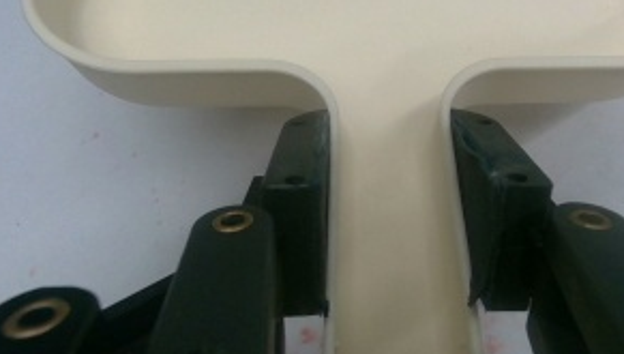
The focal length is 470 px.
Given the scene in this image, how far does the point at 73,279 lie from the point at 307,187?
0.124 m

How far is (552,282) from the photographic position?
66mm

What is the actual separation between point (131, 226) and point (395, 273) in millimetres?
106

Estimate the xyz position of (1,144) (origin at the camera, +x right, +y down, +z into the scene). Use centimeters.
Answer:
(-11.7, -1.2, 18.9)

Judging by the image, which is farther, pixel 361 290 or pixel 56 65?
pixel 56 65

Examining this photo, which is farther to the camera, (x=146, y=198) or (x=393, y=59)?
(x=146, y=198)

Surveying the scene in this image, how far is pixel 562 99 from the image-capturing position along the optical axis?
4.25 inches

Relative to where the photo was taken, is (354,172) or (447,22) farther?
(447,22)

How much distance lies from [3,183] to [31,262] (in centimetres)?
3.5

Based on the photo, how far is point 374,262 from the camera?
0.096 metres

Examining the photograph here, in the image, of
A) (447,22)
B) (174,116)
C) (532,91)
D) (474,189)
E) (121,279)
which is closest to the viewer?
(474,189)

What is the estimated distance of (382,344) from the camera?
0.089 m

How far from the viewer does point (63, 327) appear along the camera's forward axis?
0.052 m

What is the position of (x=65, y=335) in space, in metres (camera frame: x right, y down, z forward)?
(-0.026, 0.017, 0.051)

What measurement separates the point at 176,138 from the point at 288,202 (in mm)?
116

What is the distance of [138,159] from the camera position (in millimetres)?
176

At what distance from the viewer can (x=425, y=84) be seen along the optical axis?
0.115 metres

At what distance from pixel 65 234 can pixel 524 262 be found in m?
0.154

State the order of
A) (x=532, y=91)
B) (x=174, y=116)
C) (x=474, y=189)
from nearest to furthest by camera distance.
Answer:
(x=474, y=189), (x=532, y=91), (x=174, y=116)

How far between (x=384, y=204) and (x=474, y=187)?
0.085 feet

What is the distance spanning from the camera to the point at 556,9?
0.405 feet

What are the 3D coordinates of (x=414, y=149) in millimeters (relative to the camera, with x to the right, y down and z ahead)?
(24, -6, 105)

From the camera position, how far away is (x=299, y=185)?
7.1 cm
